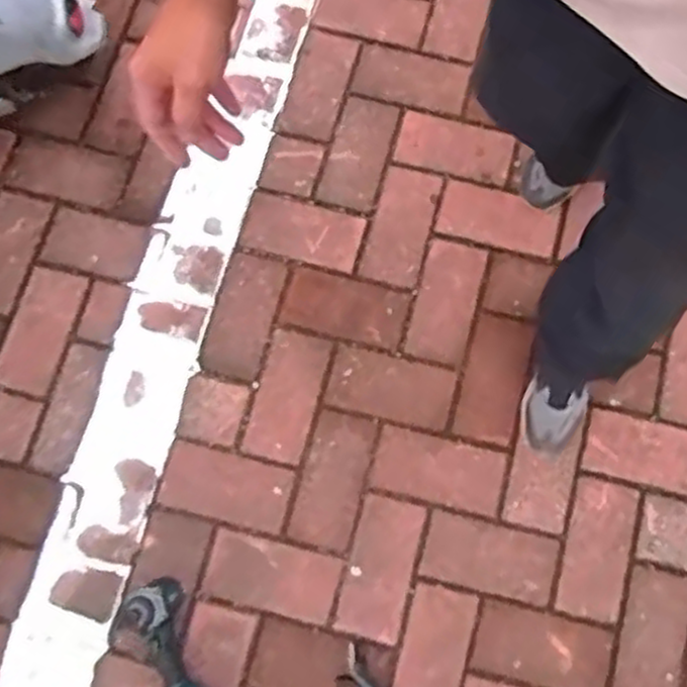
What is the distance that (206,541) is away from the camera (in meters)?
1.413

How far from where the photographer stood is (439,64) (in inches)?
56.18

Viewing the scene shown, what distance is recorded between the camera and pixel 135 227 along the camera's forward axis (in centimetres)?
150.1

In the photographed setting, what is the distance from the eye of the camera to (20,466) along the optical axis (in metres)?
1.452

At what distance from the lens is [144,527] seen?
1.434m

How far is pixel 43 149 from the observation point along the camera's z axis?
155.1 cm

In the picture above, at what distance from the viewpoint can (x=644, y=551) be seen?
1.286 metres

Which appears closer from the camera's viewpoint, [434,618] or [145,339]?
[434,618]

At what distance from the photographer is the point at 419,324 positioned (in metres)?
1.379

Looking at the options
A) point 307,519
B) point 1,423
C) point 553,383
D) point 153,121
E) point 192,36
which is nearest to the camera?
point 192,36

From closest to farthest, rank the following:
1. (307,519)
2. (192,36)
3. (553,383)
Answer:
(192,36), (553,383), (307,519)

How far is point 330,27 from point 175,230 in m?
0.514

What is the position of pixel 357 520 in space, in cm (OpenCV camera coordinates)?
(3.2, 30.0, 136.6)

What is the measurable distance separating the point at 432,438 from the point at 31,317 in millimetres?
783

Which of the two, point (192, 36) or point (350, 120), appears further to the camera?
point (350, 120)

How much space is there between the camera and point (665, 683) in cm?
125.5

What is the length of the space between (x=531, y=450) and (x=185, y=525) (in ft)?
2.023

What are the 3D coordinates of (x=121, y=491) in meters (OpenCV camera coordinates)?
(-0.375, 0.249, 1.446)

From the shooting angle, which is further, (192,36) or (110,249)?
(110,249)

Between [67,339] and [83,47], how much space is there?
0.517 metres

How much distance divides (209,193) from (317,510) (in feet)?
2.031

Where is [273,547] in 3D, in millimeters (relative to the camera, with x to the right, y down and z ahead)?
(-111, 344, 1396)

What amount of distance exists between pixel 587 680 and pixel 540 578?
174 mm
